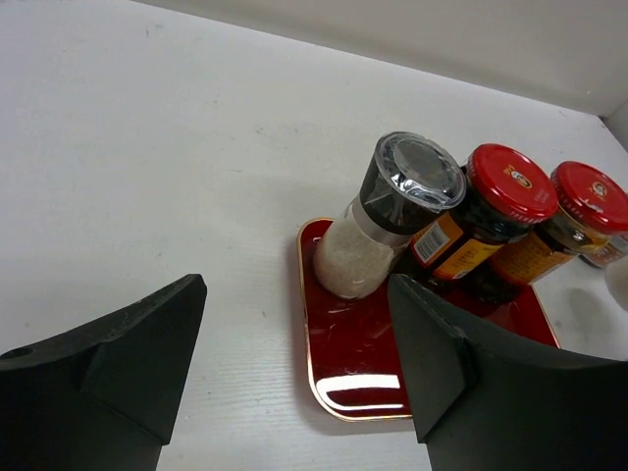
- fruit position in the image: not in the image
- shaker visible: yes
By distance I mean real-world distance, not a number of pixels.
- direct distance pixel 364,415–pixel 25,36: 481 mm
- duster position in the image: not in view
